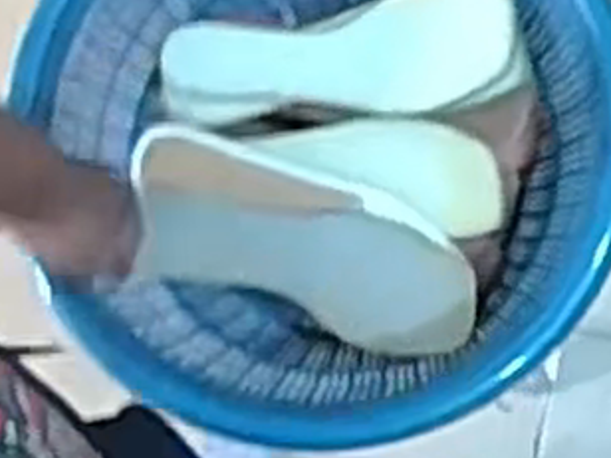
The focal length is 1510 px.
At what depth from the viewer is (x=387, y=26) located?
1.06 metres

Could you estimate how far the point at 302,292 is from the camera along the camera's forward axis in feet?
3.52

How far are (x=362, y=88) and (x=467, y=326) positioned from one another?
0.18 m

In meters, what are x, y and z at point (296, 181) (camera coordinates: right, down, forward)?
(-0.006, -0.034, 1.082)

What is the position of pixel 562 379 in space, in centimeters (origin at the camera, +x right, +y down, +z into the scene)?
(26.2, 15.6, 153.4)

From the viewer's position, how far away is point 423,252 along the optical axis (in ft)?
3.47

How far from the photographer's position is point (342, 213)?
107.7 centimetres

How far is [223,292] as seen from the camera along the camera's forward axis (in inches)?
43.66

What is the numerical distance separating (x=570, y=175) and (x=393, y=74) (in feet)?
0.47

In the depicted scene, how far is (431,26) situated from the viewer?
1.05m

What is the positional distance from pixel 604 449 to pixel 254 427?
66.4 cm

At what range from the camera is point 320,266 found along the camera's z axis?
3.516ft

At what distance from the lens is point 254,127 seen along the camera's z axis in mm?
1092

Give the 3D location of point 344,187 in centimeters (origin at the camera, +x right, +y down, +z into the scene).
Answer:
(2.8, -2.9, 107.7)

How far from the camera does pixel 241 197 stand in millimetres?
1088

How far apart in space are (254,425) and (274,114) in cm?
24.0
